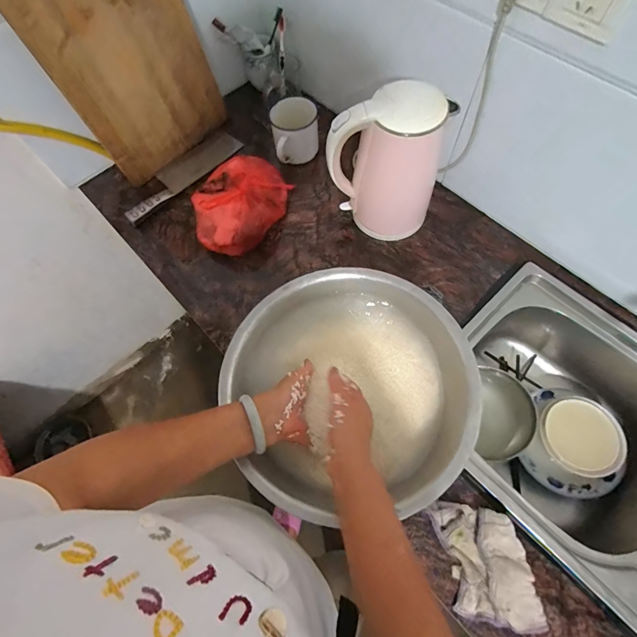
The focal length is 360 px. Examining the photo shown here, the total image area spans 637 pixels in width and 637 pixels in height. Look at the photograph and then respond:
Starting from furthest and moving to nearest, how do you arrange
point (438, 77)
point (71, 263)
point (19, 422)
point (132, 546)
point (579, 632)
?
point (19, 422), point (71, 263), point (438, 77), point (579, 632), point (132, 546)

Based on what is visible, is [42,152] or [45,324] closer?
[42,152]

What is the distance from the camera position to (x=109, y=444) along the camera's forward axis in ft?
1.215

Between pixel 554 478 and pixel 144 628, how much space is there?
748mm

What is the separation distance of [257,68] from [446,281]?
0.678 meters

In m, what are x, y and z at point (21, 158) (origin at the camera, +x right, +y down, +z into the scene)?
(-0.588, -0.316, 0.708)

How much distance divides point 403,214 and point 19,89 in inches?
30.01

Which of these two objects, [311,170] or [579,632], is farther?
[311,170]

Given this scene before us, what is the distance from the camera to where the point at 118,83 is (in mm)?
659

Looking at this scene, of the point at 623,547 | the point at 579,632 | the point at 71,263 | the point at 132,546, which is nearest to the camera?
the point at 132,546

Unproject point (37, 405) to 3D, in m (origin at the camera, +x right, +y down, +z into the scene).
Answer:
(-0.960, 0.299, 1.224)

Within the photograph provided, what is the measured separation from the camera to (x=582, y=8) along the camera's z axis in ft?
1.361

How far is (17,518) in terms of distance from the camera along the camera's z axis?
235mm

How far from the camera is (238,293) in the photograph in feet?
2.305

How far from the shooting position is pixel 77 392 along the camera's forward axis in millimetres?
1327

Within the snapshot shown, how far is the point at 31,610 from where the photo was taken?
179 millimetres

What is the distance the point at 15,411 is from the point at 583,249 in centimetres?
161.9

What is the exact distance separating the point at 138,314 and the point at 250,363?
2.886 ft

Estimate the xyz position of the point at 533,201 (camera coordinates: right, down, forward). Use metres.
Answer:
(0.417, -0.227, 0.693)

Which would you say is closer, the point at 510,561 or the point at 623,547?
the point at 510,561

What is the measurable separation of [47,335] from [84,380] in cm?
32.9

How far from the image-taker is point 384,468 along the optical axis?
0.524m

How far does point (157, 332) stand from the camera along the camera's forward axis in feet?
4.705
